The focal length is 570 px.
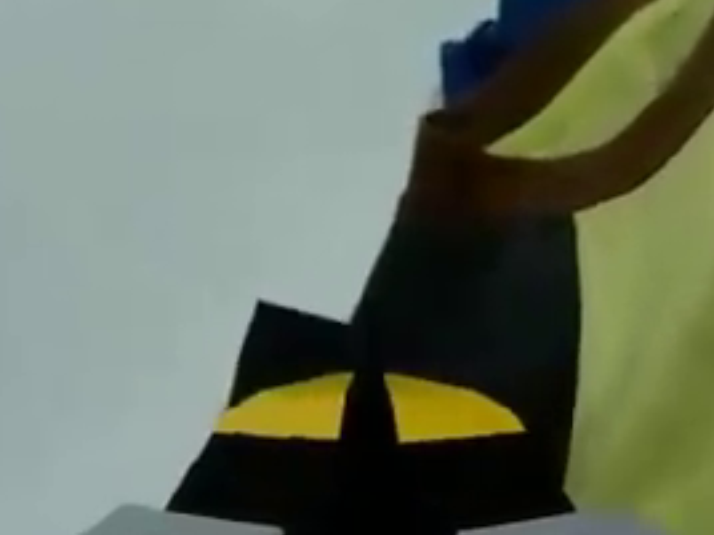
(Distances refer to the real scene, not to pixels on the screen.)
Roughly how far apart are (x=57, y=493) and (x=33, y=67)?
16.5 cm

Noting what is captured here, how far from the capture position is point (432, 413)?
0.10m

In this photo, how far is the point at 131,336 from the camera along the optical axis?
0.462ft

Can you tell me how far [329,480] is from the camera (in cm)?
8.5

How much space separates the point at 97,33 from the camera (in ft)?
0.67

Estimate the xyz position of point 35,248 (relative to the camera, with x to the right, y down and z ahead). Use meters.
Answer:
(-0.097, -0.001, 0.153)

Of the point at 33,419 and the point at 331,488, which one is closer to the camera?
the point at 331,488

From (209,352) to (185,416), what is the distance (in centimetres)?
1.8

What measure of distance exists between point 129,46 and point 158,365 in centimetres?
13.2

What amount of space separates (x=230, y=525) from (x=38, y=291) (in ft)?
0.35

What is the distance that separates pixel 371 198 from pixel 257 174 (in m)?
0.04

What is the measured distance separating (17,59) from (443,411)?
21.5cm

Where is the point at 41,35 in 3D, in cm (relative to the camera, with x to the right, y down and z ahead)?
(-14.0, -9.4, 20.4)

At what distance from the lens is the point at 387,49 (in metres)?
0.19

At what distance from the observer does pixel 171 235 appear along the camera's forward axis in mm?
156

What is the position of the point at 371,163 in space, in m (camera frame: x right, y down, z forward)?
(0.004, -0.031, 0.167)

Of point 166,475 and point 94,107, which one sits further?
point 94,107

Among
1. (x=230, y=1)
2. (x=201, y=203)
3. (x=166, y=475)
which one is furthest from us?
(x=230, y=1)

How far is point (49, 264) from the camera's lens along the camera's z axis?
5.94 inches

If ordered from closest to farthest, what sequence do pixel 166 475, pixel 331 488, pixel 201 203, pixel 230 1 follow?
1. pixel 331 488
2. pixel 166 475
3. pixel 201 203
4. pixel 230 1

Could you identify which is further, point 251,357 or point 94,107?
point 94,107

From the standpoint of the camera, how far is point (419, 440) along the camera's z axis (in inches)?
3.66

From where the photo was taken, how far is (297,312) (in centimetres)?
14.2
